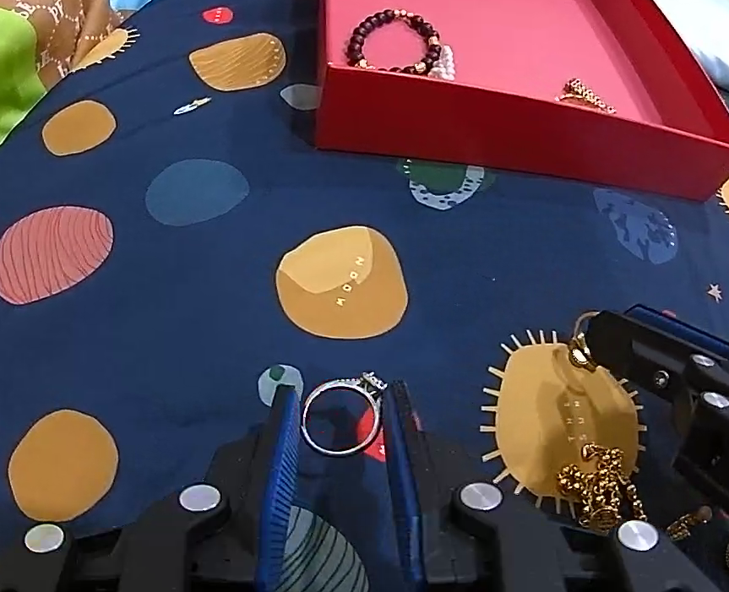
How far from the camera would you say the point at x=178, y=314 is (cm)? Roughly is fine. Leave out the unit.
16
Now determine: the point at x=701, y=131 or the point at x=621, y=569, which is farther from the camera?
point at x=701, y=131
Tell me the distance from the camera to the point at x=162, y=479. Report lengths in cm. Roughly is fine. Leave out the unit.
13
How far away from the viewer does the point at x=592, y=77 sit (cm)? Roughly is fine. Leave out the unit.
30
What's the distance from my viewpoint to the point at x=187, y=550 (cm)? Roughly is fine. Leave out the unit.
6
